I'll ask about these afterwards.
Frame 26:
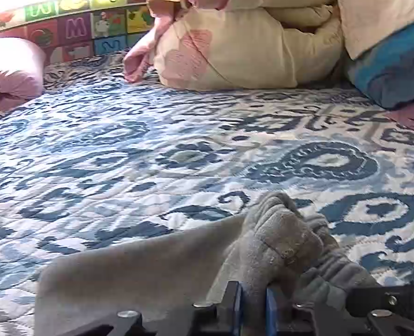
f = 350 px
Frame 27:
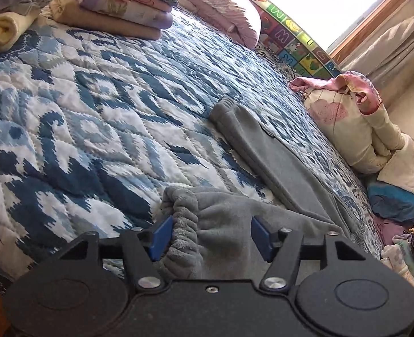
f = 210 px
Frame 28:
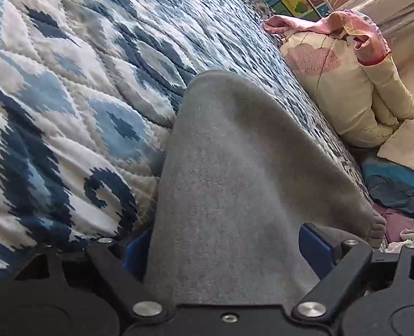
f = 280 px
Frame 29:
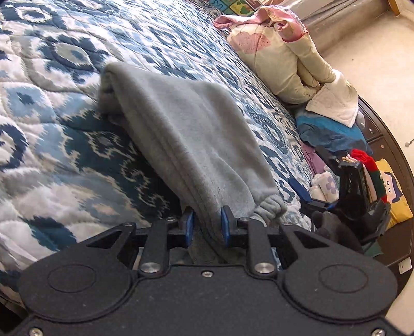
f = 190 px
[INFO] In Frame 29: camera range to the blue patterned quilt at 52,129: 12.1 cm.
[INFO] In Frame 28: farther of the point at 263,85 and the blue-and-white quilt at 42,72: The point at 263,85.
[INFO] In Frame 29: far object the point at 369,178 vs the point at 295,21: The point at 295,21.
